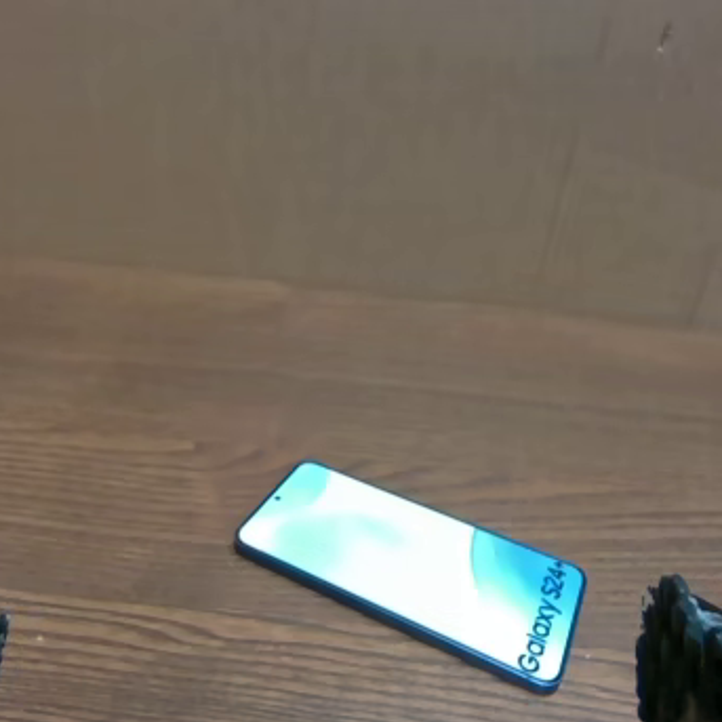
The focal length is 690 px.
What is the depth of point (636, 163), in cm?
55.8
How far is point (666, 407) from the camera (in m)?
0.483
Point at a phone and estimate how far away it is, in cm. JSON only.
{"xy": [483, 596], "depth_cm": 31.1}
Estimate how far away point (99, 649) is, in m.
0.282
